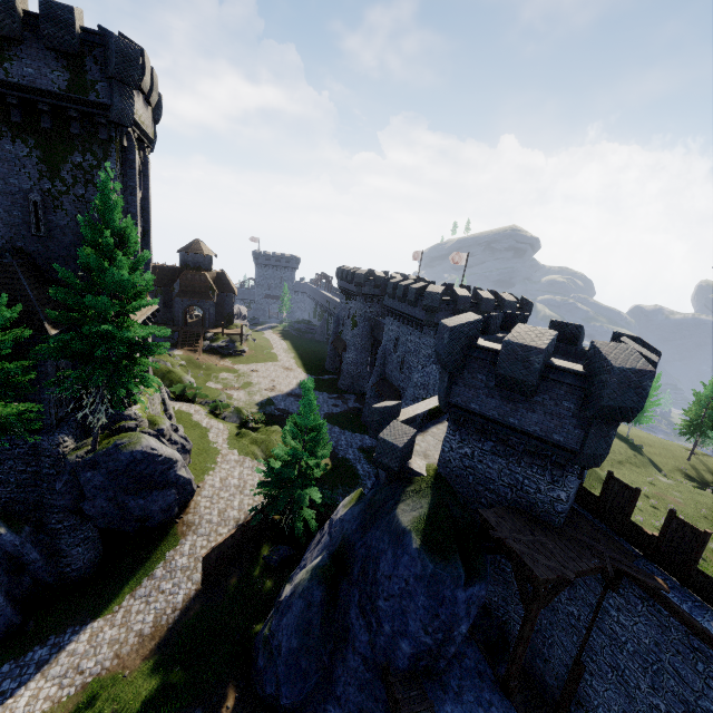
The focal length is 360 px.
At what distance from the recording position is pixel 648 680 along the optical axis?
11023mm

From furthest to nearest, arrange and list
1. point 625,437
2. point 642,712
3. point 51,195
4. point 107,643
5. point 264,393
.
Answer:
point 625,437, point 264,393, point 51,195, point 107,643, point 642,712

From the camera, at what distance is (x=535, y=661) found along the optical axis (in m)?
15.0

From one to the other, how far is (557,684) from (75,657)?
827 inches

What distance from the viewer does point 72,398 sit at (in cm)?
2170

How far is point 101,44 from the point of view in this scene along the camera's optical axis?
56.4 feet

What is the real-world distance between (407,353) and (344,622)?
24584mm

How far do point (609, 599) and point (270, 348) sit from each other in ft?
203

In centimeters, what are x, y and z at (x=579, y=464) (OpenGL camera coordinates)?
(734, -353, -1172)

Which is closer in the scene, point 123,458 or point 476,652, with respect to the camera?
point 476,652

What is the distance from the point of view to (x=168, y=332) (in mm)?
17641

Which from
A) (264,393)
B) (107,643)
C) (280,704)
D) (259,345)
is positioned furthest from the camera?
(259,345)

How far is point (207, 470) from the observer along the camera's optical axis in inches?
1043

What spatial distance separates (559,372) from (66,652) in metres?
24.7

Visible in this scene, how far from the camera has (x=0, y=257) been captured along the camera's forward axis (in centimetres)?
1795

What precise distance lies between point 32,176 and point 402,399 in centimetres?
3051

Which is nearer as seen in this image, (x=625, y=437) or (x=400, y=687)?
(x=400, y=687)

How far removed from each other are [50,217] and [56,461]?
42.8 ft

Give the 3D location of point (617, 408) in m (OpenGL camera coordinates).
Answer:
(7.84, -1.56, -10.70)

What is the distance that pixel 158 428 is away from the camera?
77.8ft

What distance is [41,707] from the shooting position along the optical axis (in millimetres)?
14703

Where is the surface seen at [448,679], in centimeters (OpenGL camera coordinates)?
(316, -1110, -1227)

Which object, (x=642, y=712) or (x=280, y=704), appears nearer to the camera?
(x=642, y=712)
